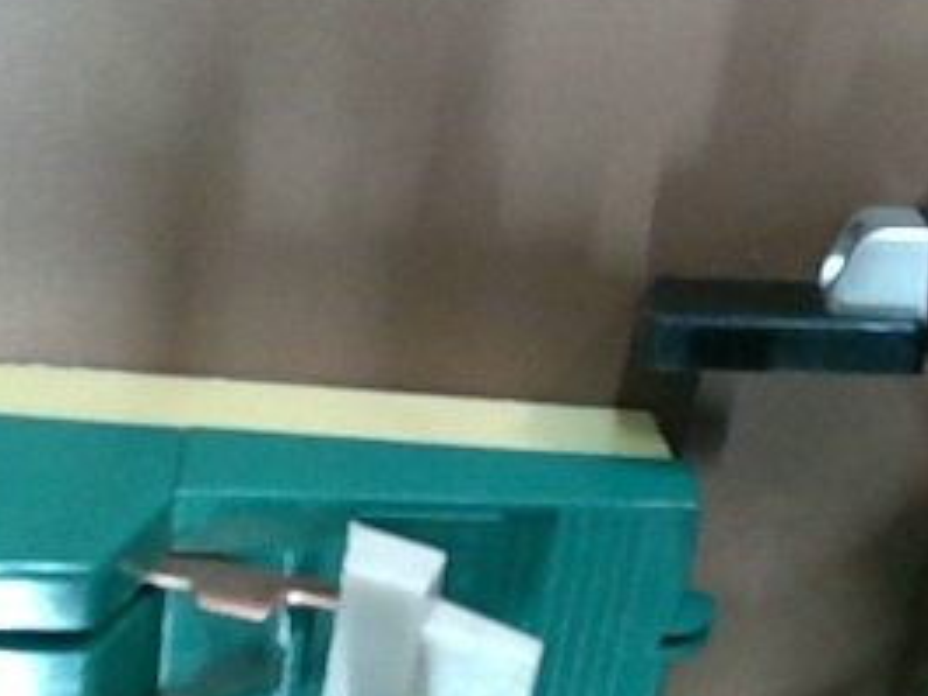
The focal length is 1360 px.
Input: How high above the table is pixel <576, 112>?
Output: 0.0 centimeters.
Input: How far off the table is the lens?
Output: 17.8 centimeters.
